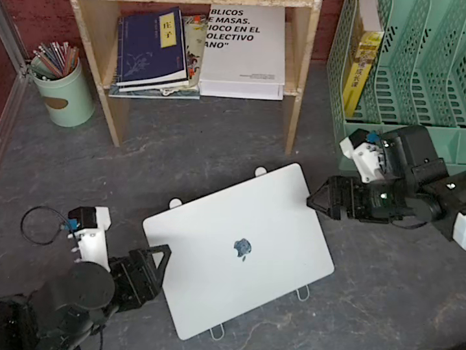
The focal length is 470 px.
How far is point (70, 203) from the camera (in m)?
0.982
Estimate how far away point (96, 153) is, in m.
1.055
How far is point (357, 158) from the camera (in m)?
0.763
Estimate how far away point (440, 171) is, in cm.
64.2
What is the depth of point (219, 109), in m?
1.139
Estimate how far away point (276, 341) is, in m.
0.814
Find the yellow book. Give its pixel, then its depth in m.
(353, 98), 1.065 m
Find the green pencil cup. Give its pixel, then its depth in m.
(74, 107), 1.067 m
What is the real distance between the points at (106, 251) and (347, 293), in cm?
48.0
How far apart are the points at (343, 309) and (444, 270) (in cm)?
21.8
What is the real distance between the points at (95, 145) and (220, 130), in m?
0.288
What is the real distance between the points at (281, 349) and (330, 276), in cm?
15.5
